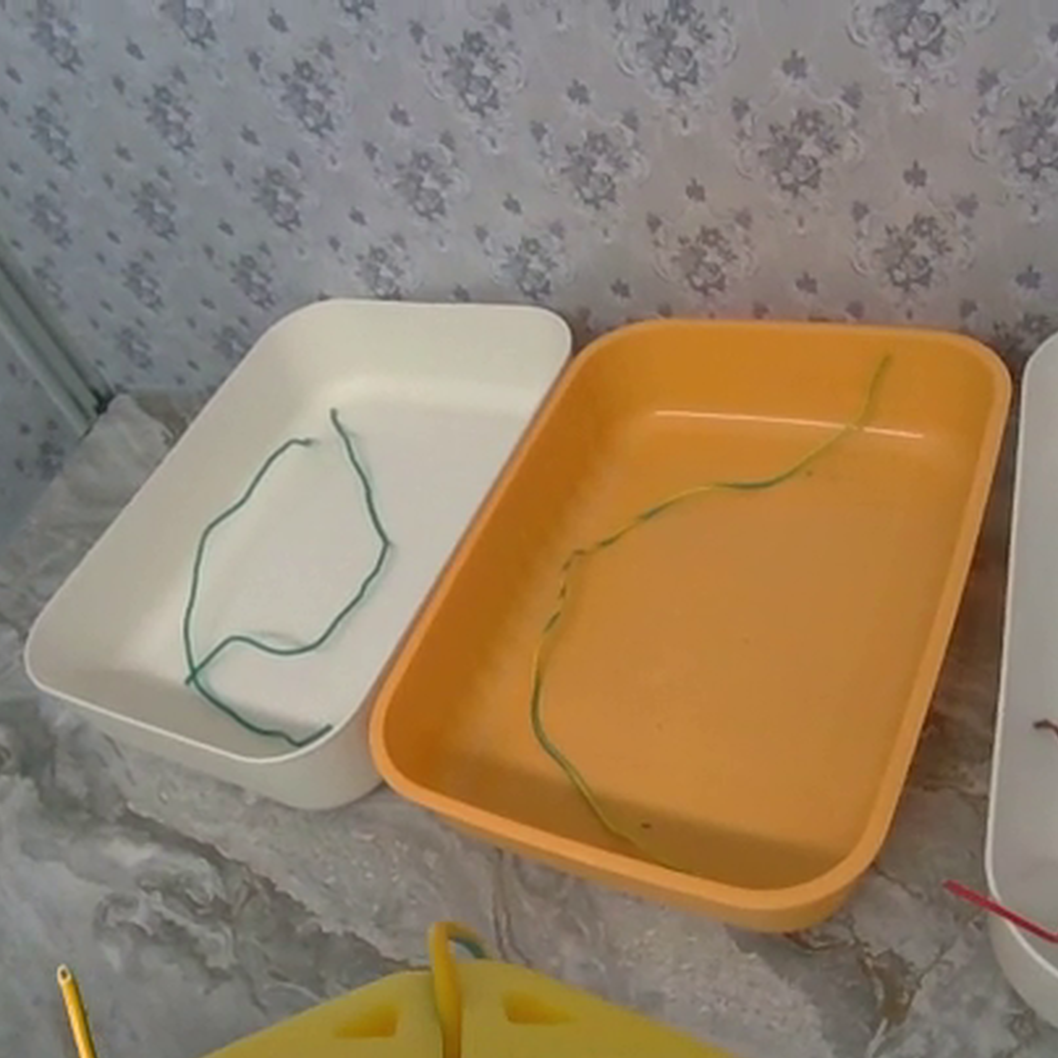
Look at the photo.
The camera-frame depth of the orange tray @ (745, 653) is 0.55 meters.
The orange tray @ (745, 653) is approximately 0.25 meters in width.
